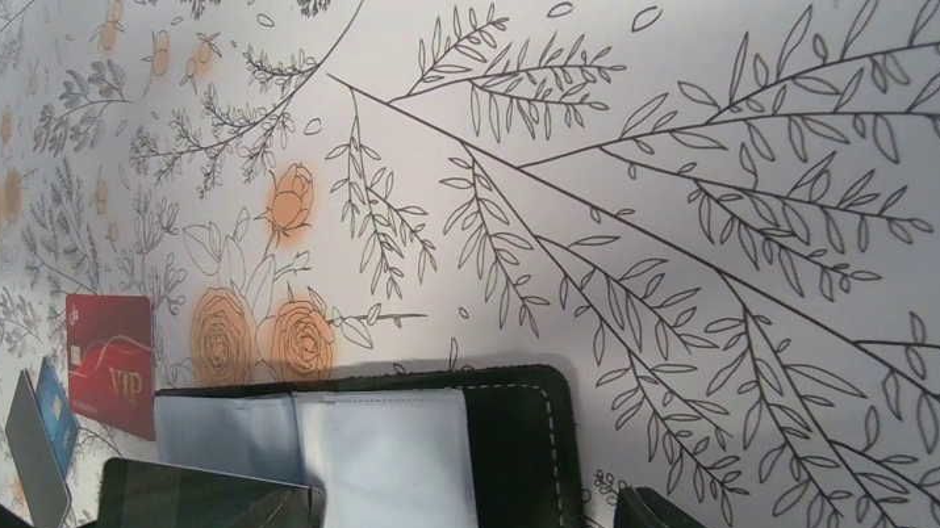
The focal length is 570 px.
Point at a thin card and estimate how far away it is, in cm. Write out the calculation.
Location: (108, 318)
Edge pixels: (108, 296), (111, 426)
Span in pixels = √((111 - 108)² + (426 - 296)²) = 130 px
Real span ≈ 5.3 cm
Depth = focal length × real span / span in pixels = 570 × 5.3 / 130 = 23.2 cm
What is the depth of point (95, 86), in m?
0.23
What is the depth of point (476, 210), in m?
0.12
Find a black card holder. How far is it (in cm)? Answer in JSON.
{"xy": [518, 397], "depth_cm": 10.5}
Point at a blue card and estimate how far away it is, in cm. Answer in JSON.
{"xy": [62, 426], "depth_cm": 26.6}
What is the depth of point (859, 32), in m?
0.07
